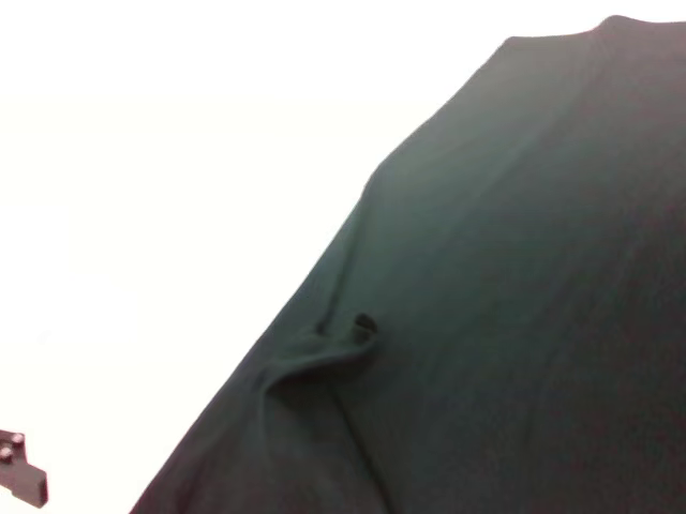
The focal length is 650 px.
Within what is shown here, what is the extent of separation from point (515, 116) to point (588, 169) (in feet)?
0.410

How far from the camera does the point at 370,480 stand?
13.73 inches

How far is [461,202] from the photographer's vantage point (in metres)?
0.514

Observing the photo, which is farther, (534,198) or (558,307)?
(534,198)

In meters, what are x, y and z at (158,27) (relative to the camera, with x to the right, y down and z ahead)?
(-0.207, -0.250, 0.708)

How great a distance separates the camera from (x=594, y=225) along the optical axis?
0.427 meters

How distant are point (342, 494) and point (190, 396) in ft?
0.560

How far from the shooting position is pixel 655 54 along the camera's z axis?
0.559m

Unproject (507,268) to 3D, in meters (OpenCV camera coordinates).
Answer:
(0.105, 0.006, 0.432)

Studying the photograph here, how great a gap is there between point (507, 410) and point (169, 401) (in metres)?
0.255

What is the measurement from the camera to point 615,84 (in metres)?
0.549

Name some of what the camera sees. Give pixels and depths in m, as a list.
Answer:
- shirt [515,268]: 0.429 m
- small raised wrinkle [322,347]: 0.443 m

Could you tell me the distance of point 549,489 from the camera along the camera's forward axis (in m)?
0.305

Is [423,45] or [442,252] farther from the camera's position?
[423,45]

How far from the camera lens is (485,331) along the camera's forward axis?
0.397 m

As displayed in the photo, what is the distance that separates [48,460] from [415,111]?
1.517 ft

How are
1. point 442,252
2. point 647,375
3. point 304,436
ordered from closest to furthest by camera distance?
point 647,375, point 304,436, point 442,252

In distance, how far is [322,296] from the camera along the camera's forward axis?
0.497 metres
